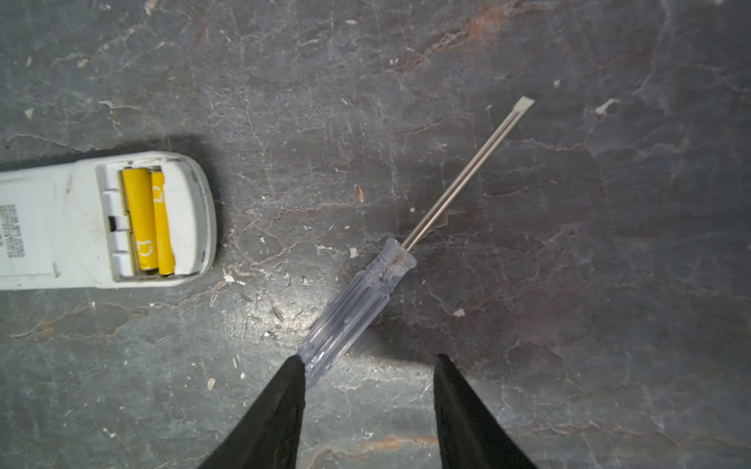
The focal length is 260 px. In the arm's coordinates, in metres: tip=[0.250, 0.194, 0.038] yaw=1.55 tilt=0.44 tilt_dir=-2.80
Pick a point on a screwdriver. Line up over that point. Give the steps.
Screwdriver: at (350, 313)
Spot straight below the gripper: (376, 336)
Error right in the image: about -0.011 m
Error up in the image: about 0.012 m
Image right, in the arm's axes = (cos(yaw), sin(yaw)) = (cos(1.55), sin(1.55)) = (0.021, 1.000)
Image up, in the arm's axes = (-sin(yaw), cos(yaw)) = (-1.000, 0.021)
Move = error right * image right + error up * image up = -0.011 * (0.021, 1.000) + 0.012 * (-1.000, 0.021) = (-0.012, -0.011) m
Goal = tip + move = (0.250, 0.194) + (-0.012, -0.011) = (0.238, 0.183) m
Distance to move = sqrt((-0.012)^2 + (-0.011)^2) = 0.016 m
Already lined up (within 0.02 m)? 0.016 < 0.02, so yes
